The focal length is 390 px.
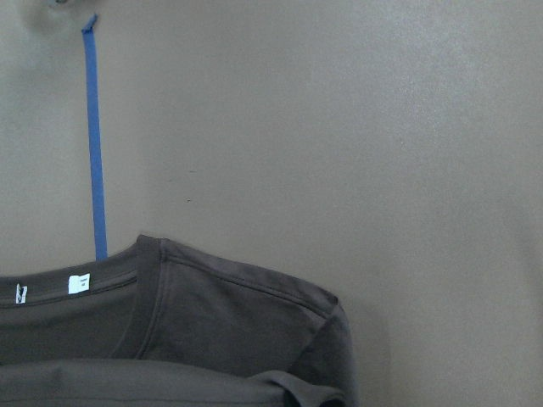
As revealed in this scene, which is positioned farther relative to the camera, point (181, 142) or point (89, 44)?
point (89, 44)

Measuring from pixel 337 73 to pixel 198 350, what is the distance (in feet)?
0.703

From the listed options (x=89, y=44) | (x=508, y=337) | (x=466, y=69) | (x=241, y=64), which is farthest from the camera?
(x=89, y=44)

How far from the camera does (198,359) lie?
0.877 feet

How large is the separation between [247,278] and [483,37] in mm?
223

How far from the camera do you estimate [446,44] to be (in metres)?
0.261

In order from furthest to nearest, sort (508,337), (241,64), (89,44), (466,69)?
(89,44)
(241,64)
(466,69)
(508,337)

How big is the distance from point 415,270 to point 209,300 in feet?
0.453

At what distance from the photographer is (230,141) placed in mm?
286

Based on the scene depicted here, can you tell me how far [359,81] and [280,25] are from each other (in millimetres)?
75

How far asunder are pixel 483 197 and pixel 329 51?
0.142 meters

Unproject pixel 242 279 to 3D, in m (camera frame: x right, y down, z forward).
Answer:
(-0.021, 0.053, 0.268)

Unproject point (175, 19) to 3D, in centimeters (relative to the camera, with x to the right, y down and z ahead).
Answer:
(-7.7, -14.5, 31.1)

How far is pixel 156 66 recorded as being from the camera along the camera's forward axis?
309 millimetres

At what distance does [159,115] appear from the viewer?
30.3 cm

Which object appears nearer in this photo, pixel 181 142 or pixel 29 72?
pixel 181 142

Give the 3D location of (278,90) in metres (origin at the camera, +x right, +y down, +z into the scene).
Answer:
(0.004, -0.081, 0.283)

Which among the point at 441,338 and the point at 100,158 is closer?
the point at 441,338

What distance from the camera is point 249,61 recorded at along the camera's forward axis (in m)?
0.292

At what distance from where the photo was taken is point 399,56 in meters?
0.267

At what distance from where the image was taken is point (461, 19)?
261 mm

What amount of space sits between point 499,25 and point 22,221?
0.380 metres

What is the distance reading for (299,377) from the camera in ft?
0.816
